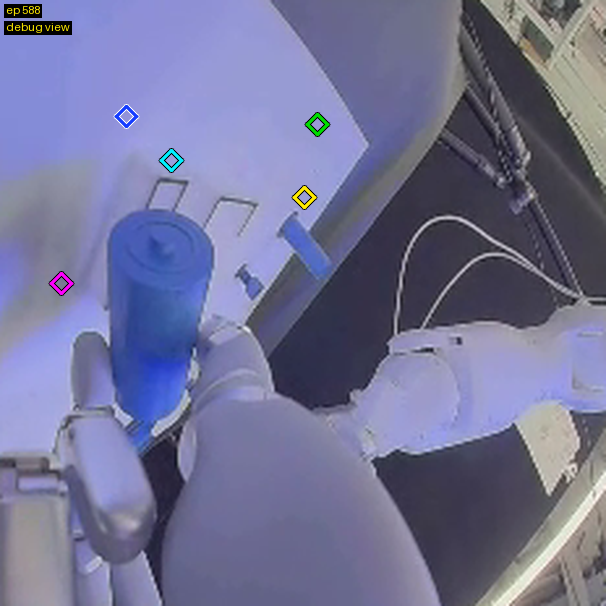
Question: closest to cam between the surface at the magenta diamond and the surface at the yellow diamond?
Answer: The surface at the magenta diamond

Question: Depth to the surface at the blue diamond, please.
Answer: Roughly 4.0 inches

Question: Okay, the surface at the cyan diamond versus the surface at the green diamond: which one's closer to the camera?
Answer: The surface at the cyan diamond

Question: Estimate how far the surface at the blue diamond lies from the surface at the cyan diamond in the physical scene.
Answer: Roughly 1.2 inches

